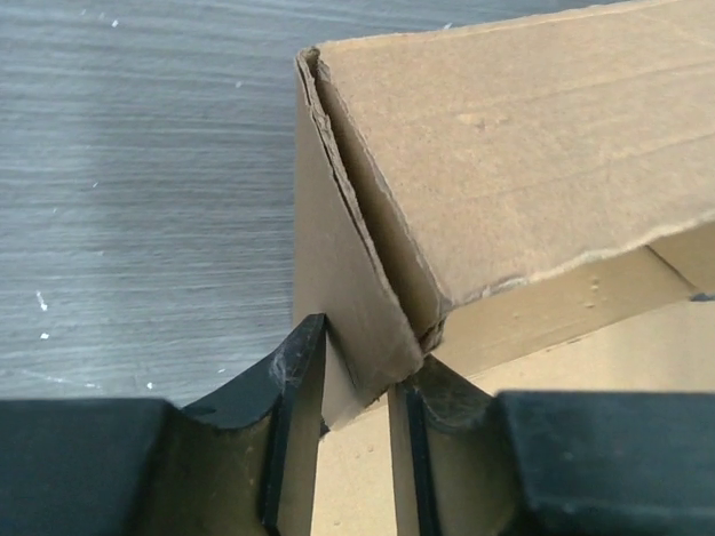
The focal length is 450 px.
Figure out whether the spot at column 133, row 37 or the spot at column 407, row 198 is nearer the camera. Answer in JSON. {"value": "spot at column 407, row 198"}
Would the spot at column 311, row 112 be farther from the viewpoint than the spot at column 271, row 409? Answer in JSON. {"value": true}
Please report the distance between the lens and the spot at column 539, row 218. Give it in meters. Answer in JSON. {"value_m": 0.089}
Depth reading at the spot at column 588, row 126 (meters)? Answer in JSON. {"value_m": 0.101}
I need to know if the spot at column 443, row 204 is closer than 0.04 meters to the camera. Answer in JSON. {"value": false}
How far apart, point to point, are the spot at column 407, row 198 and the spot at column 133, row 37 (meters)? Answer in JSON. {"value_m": 0.215}
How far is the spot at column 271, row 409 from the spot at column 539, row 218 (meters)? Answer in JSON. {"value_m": 0.062}
